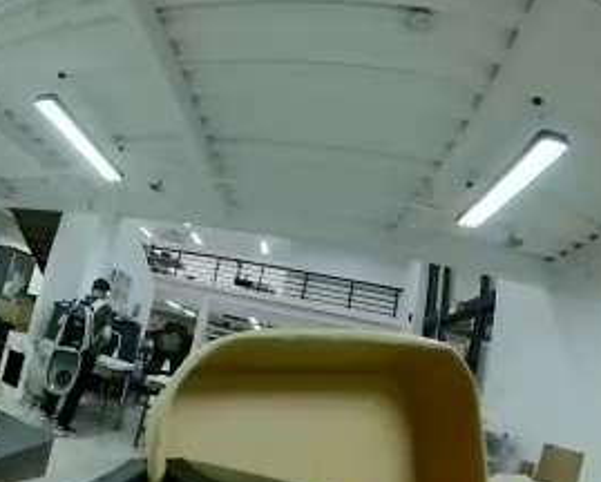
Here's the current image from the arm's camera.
- what's the real distance the spot at pixel (x=97, y=139) to the spot at pixel (x=441, y=181)
Roughly is fine. Write numbers in words.
- Two hundred eighty-eight centimetres.
- Under 500 centimetres from the camera, the spot at pixel (x=206, y=112)? Answer yes or no.
- Yes.
- Please tell me the depth of the spot at pixel (x=14, y=476) as seen from the camera. Roughly is fine. Write numbers in words.
- Sixty-three centimetres.
- Compared with the spot at pixel (x=14, y=50), is the spot at pixel (x=97, y=139) farther from the camera? Answer yes or no.
- Yes.
- Please tell me the depth of the spot at pixel (x=110, y=63) as seen from the camera. Roughly is fine. Write numbers in words.
- One hundred eighty-five centimetres.
- Is the spot at pixel (x=441, y=181) more than 100 centimetres from where the picture was taken? Answer yes or no.
- Yes.
- Give an estimate of the distance between the spot at pixel (x=423, y=117) and the spot at pixel (x=14, y=476). Roughly is fine. Write numbers in words.
- Two hundred seventy-five centimetres.
